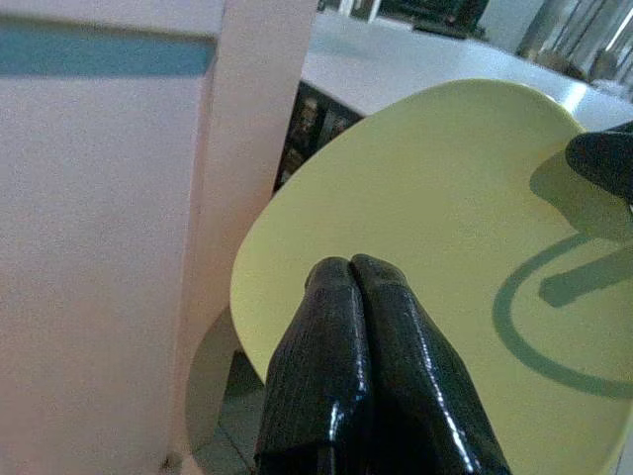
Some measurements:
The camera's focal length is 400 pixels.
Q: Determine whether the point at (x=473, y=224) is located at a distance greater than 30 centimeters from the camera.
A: no
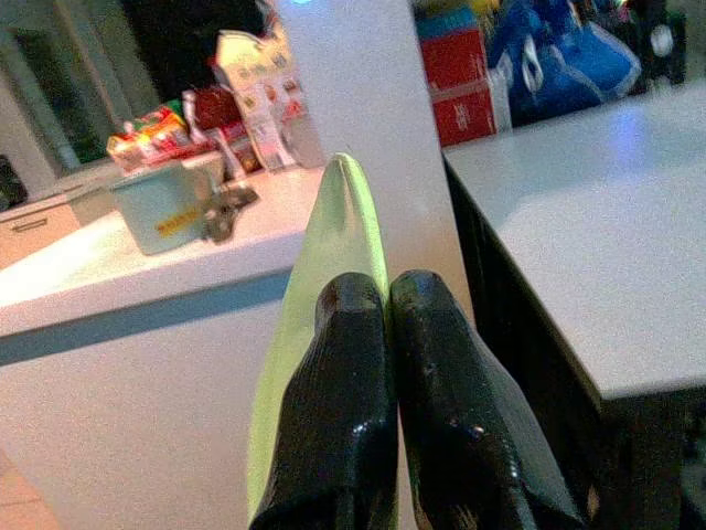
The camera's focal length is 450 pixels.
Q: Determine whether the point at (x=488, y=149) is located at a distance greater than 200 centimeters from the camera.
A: no
